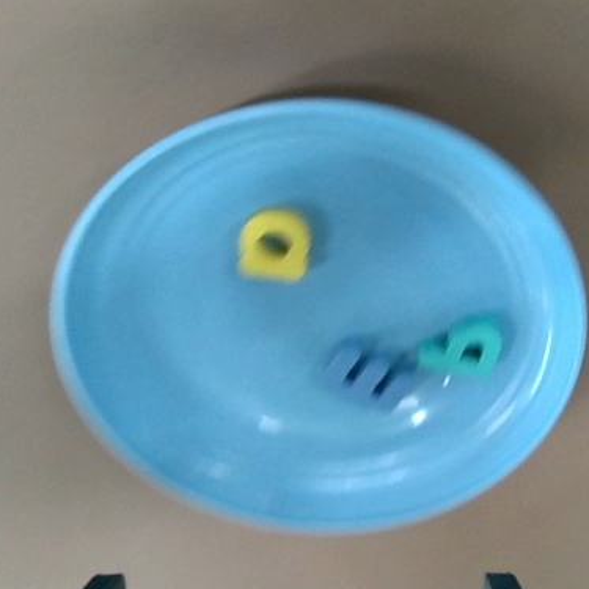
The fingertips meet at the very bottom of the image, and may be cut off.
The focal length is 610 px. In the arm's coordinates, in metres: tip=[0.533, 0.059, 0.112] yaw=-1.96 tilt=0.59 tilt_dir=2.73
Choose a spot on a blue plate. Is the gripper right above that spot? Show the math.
Blue plate: pixel (192, 362)
Where the gripper would land: (321, 342)
Error right in the picture ≈ -0.054 m
Error up in the picture ≈ -0.008 m
Picture right, in the arm's axes = (cos(yaw), sin(yaw)) = (cos(-1.96), sin(-1.96)) = (-0.379, -0.925)
Picture up, in the arm's axes = (-sin(yaw), cos(yaw)) = (0.925, -0.379)
Move = error right × picture right + error up × picture up = -0.054 × (-0.379, -0.925) + (-0.008) × (0.925, -0.379) = (0.013, 0.053) m
New position = tip + move = (0.533, 0.059) + (0.013, 0.053) = (0.546, 0.112) m
Distance to move = √(0.013² + 0.053²) = 0.055 m
Lined up (within 0.02 m)? 0.055 ≥ 0.02, so no
